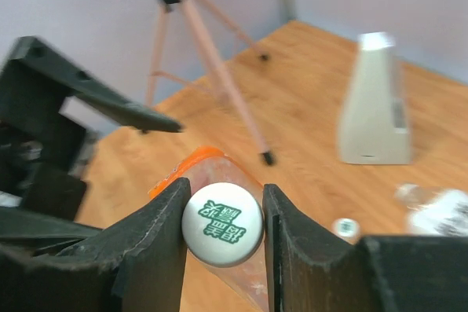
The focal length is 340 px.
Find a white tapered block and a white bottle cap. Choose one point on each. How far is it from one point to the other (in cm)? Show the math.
White tapered block: pixel (374, 126), depth: about 48.3 cm
White bottle cap: pixel (221, 222), depth: about 11.8 cm
Offset in the image plane: about 20.6 cm
Depth offset = 48.3 - 11.8 = 36.5 cm
Straight-line distance = sqrt(offset in the image plane^2 + depth offset^2) = sqrt(20.6^2 + 36.5^2) = 41.9 cm
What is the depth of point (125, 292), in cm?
6.2
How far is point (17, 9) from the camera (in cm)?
59.2
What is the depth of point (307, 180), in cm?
54.8
